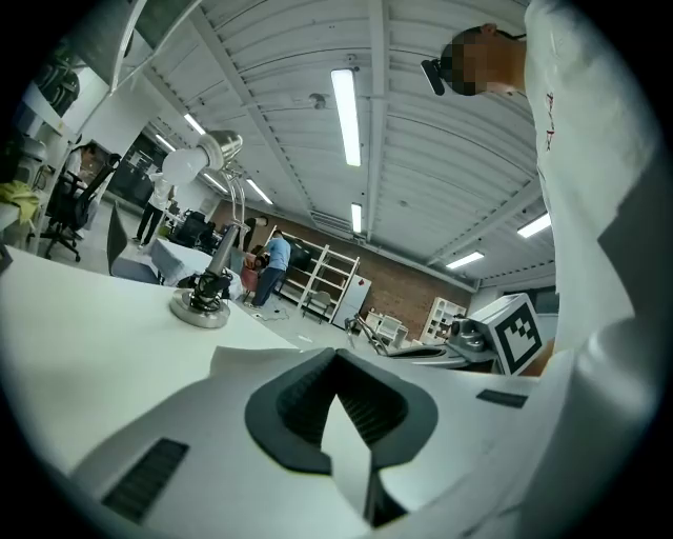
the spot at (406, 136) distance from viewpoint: 1.47 m.
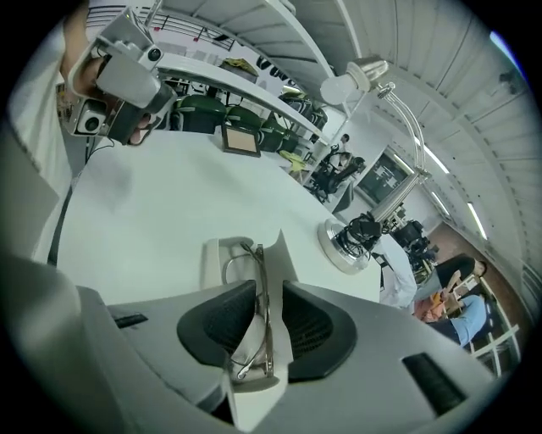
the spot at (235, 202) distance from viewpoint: 0.24 m.
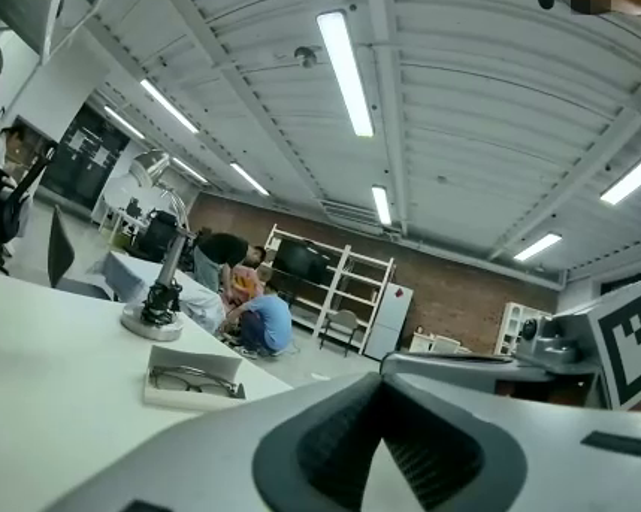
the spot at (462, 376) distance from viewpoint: 0.10 m.
